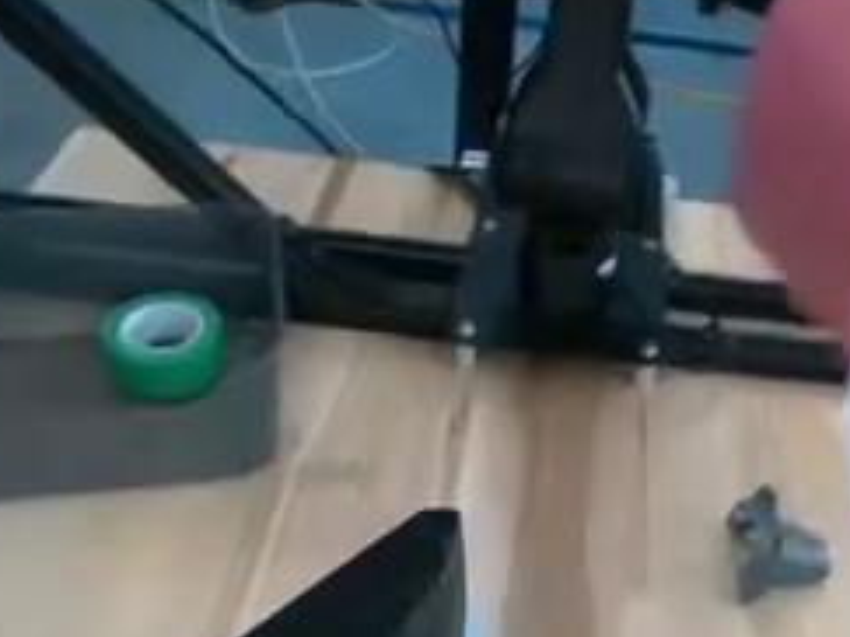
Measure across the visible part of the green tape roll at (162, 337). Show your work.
Actual size ~ 6.2 cm
Opposite edges: (103, 348), (222, 348)
Size in the image = 222 - 103 = 119 px
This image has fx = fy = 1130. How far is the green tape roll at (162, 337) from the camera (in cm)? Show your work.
Distance from the camera = focal length * actual size / size in the image = 1130 * 6.2 / 119 = 58.9 cm
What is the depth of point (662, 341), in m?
0.681
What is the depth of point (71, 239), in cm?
63.4
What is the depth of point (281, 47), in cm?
282.9
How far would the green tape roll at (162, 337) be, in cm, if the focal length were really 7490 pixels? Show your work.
Distance from the camera = focal length * actual size / size in the image = 7490 * 6.2 / 119 = 390.2 cm
